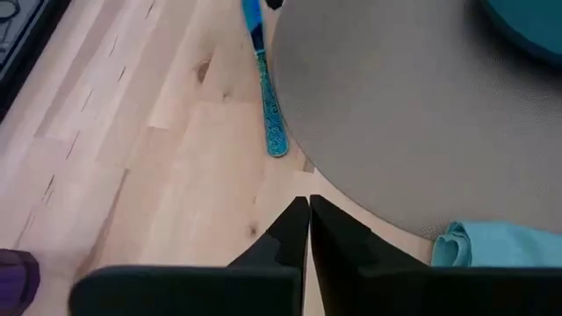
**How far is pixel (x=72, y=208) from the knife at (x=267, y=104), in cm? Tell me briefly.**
Straight-line distance, pixel (x=72, y=208) to the knife at (x=267, y=104): 21.4 cm.

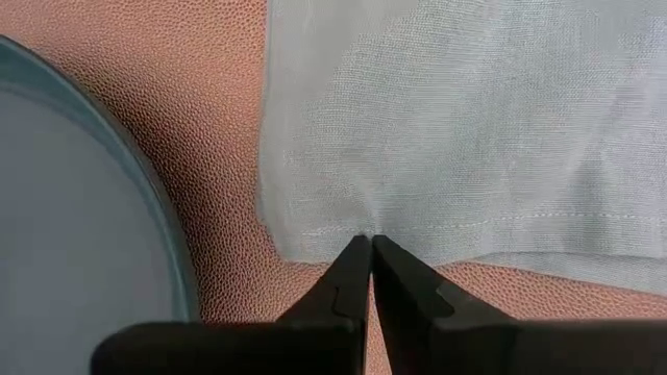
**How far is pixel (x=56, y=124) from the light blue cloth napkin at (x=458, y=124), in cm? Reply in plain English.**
Straight-line distance, pixel (x=56, y=124) to the light blue cloth napkin at (x=458, y=124): 15.5 cm.

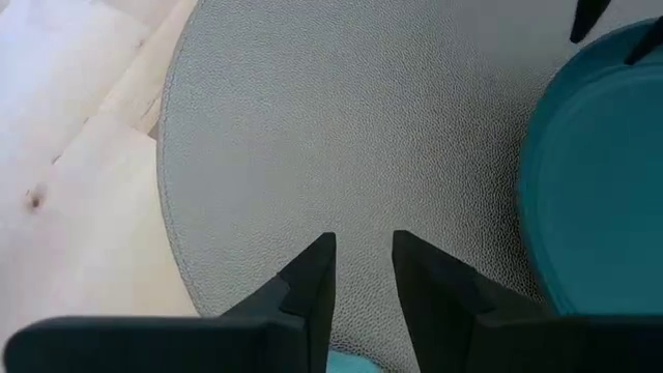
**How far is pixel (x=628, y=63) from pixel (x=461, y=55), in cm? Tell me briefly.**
Straight-line distance, pixel (x=628, y=63) to pixel (x=461, y=55): 8.9 cm.

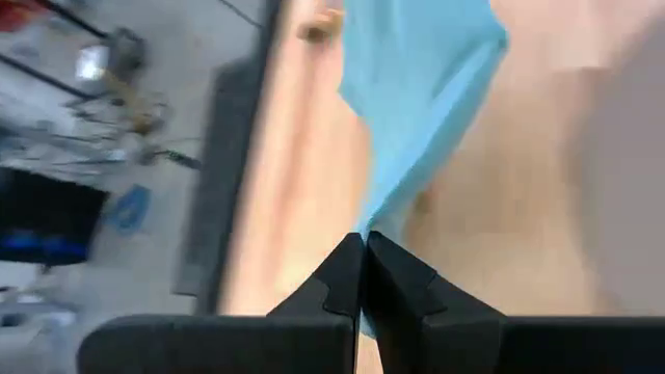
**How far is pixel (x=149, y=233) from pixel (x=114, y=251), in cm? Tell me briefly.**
Straight-line distance, pixel (x=149, y=233) to pixel (x=114, y=251): 34.1 cm.

